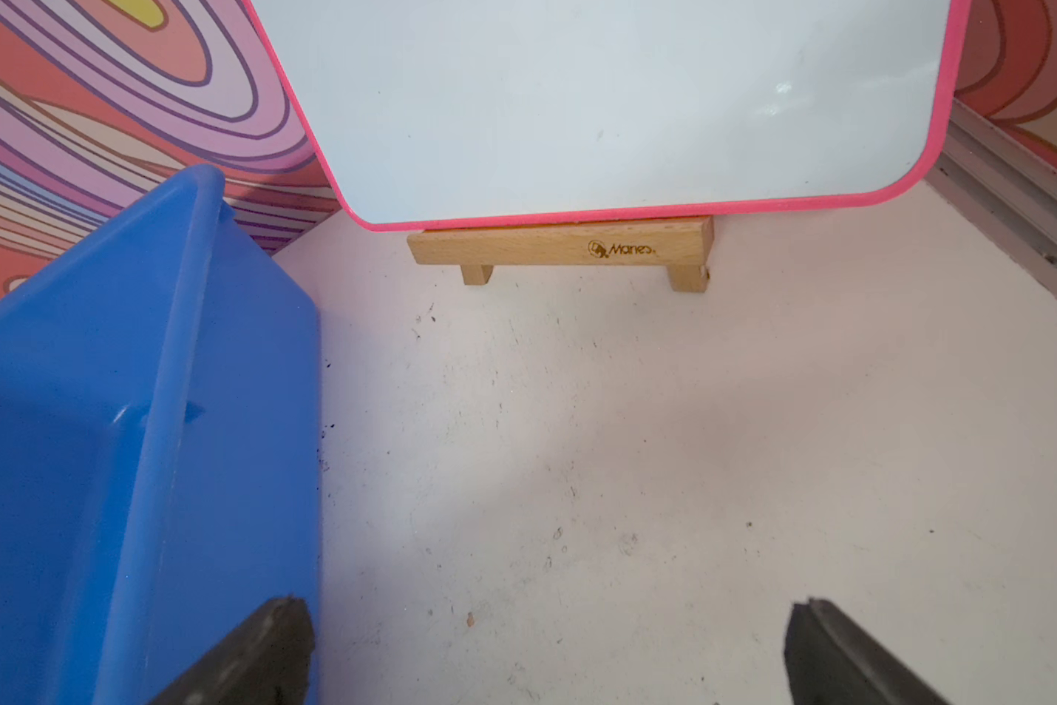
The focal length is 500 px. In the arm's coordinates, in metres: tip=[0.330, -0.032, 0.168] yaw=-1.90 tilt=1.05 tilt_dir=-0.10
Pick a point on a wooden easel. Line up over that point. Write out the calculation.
Wooden easel: at (561, 247)
Where the gripper would land: (694, 651)
Offset right in the picture ≈ -0.041 m
Offset up in the picture ≈ 0.185 m
Picture right, in the arm's axes = (cos(yaw), sin(yaw)) = (cos(-1.90), sin(-1.90)) = (-0.323, -0.946)
Picture up, in the arm's axes = (-sin(yaw), cos(yaw)) = (0.946, -0.323)
Move = offset right * picture right + offset up * picture up = -0.041 * (-0.323, -0.946) + 0.185 * (0.946, -0.323) = (0.188, -0.021) m
Goal = tip + move = (0.330, -0.032) + (0.188, -0.021) = (0.518, -0.053) m
Length of the move = sqrt(0.188^2 + (-0.021)^2) = 0.189 m
Lined up before the move (within 0.02 m)? 0.189 >= 0.02, so no
